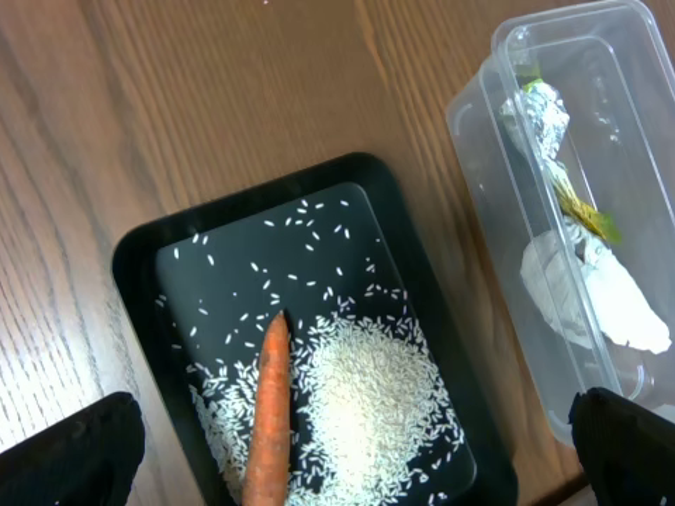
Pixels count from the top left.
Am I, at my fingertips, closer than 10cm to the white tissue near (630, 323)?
no
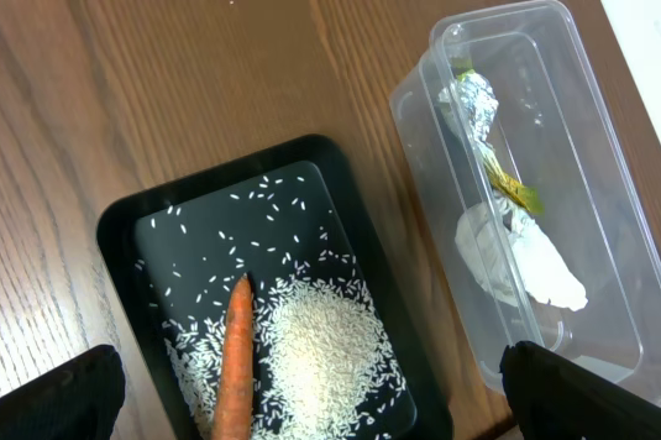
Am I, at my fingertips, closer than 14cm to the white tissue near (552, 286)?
no
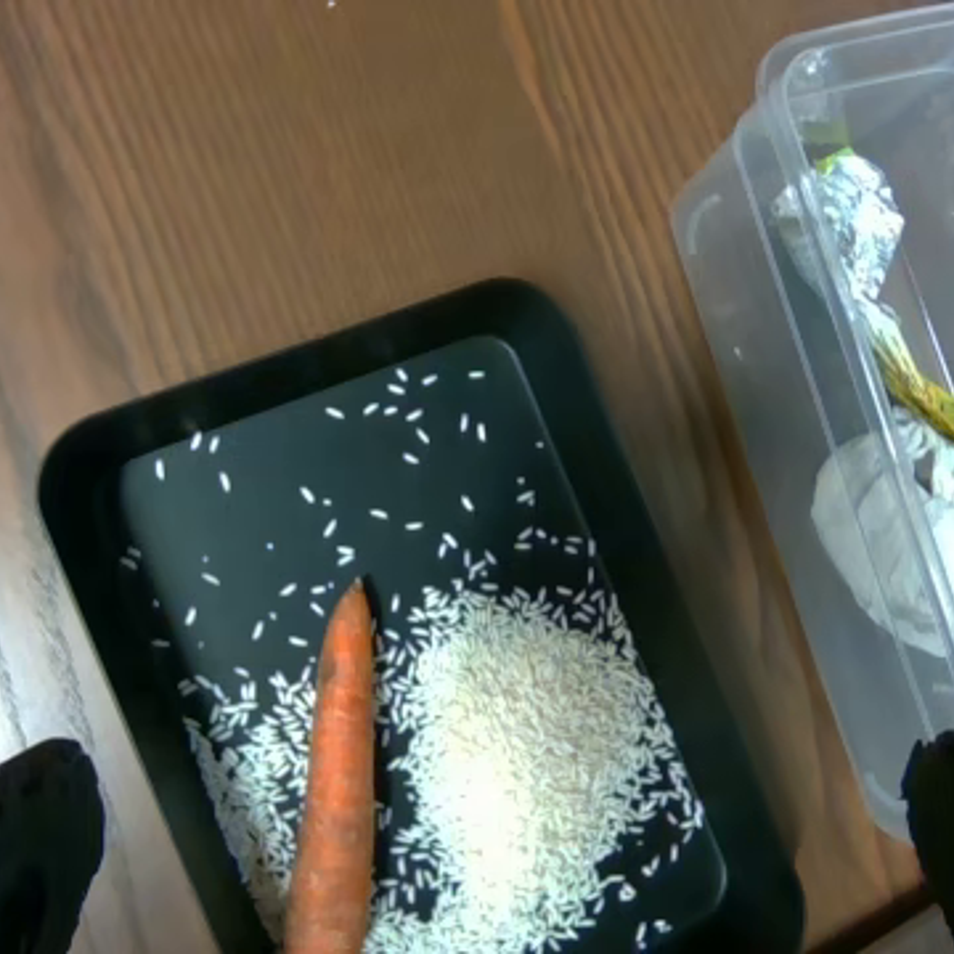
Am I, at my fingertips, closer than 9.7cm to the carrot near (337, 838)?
no
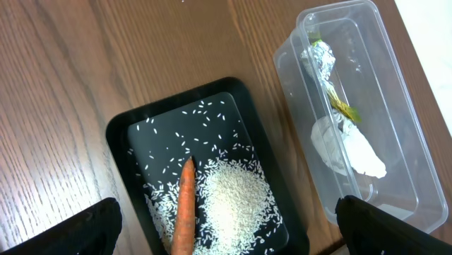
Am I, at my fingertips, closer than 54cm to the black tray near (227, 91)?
yes
